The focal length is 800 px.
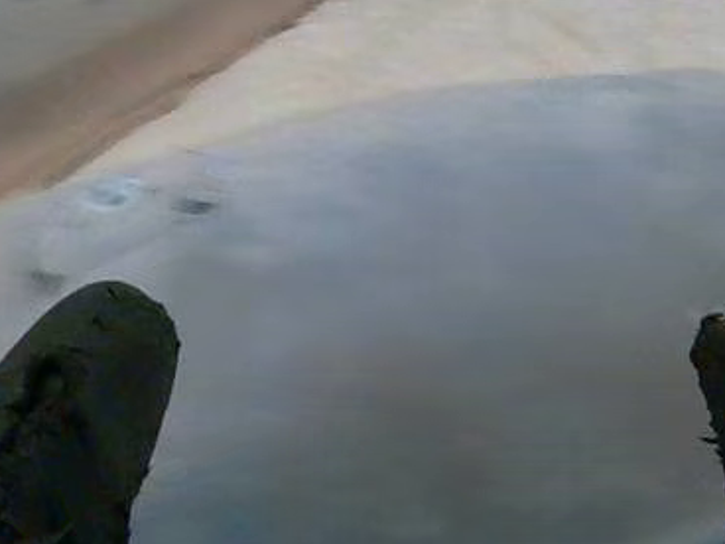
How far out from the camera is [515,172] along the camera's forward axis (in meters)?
0.257

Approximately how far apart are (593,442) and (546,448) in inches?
0.58

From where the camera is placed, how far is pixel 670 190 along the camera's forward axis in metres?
0.258

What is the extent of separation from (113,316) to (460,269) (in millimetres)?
146

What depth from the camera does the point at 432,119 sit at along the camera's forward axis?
28.6 centimetres

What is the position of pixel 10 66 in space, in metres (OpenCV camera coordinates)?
(-0.250, -0.146, 0.570)

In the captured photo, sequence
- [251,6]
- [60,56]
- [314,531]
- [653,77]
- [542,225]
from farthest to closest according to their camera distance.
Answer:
[251,6]
[60,56]
[653,77]
[542,225]
[314,531]

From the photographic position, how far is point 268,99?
2.351ft

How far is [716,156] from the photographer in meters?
0.273

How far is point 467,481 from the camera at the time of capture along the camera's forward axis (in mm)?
209

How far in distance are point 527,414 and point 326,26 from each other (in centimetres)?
74.6

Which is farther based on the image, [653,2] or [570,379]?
[653,2]

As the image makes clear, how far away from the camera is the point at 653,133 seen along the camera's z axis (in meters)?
0.278

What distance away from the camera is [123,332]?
0.091 meters

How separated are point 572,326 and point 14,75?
491 millimetres

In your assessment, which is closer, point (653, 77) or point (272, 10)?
point (653, 77)

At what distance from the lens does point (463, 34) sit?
0.847m

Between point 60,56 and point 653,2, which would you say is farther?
point 653,2

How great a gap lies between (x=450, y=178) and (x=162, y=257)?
9.2 centimetres

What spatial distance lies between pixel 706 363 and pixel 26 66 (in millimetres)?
583

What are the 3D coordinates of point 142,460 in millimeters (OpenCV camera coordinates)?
(-24, 21, 89)

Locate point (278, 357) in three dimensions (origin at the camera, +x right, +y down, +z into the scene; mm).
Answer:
(-21, 22, 207)

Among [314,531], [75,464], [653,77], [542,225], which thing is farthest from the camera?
[653,77]
